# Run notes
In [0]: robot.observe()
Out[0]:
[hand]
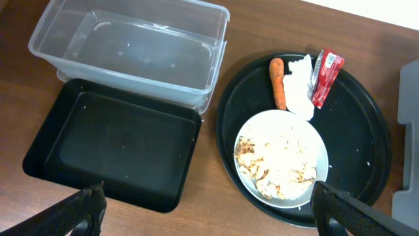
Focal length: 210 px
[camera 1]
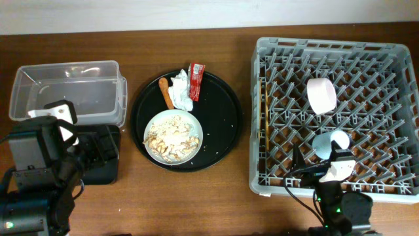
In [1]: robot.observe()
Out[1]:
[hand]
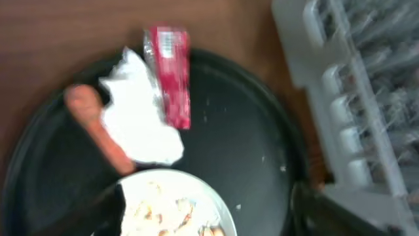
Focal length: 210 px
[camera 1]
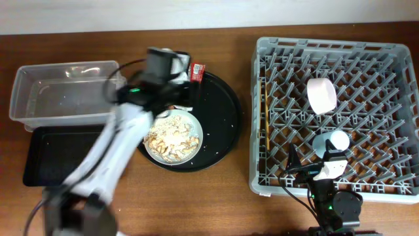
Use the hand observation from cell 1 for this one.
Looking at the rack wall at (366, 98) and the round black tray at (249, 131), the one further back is the round black tray.
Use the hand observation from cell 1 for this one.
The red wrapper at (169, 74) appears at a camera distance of 0.28 m.
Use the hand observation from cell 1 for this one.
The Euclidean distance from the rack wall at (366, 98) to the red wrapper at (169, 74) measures 0.24 m.
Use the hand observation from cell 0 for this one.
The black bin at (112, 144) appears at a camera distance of 0.41 m.
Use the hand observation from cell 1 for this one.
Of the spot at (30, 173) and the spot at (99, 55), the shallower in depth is the spot at (30, 173).
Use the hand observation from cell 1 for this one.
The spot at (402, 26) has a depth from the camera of 0.35 m.
